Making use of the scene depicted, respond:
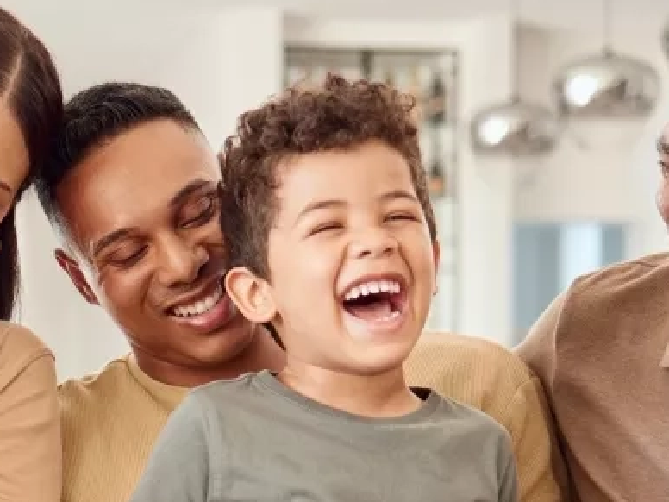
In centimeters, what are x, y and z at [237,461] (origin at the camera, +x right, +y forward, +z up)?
(-10, 180, -21)

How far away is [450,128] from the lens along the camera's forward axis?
9.99 m

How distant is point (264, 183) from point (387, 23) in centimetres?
806

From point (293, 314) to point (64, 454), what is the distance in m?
0.48

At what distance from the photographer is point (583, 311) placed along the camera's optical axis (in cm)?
229

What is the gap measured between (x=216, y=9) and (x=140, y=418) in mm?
7309

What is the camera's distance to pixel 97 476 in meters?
2.15

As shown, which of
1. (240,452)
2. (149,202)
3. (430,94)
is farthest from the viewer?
(430,94)

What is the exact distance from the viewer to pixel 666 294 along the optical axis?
2288 millimetres

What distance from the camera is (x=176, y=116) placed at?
7.58 ft

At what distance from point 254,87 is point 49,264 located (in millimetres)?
2823

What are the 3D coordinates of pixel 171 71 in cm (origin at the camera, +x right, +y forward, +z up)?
(-99, 1082, 110)

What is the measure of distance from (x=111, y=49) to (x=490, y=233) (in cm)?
240

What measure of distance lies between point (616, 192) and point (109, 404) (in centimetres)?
849

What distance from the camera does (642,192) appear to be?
34.4 feet

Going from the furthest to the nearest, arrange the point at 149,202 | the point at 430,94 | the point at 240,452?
the point at 430,94, the point at 149,202, the point at 240,452

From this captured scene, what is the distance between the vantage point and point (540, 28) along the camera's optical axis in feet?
33.6

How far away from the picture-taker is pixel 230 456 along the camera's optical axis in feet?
5.91

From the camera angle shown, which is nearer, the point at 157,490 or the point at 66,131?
the point at 157,490

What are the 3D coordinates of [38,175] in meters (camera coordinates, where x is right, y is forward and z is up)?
(-0.38, 2.28, 0.10)

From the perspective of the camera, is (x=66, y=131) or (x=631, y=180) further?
(x=631, y=180)

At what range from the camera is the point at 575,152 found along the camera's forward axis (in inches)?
413

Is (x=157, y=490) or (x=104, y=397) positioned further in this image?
(x=104, y=397)
